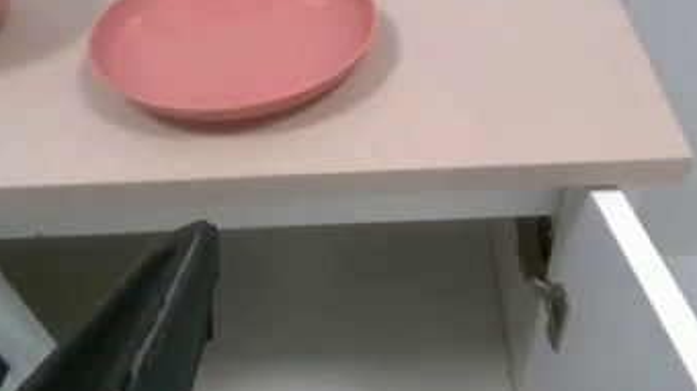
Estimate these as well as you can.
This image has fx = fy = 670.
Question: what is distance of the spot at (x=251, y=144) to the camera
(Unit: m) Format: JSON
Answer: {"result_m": 0.391}

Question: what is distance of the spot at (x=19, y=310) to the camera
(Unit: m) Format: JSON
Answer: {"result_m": 0.496}

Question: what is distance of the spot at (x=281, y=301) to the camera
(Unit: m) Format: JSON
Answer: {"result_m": 0.755}

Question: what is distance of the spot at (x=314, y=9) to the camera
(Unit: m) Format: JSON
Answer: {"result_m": 0.454}

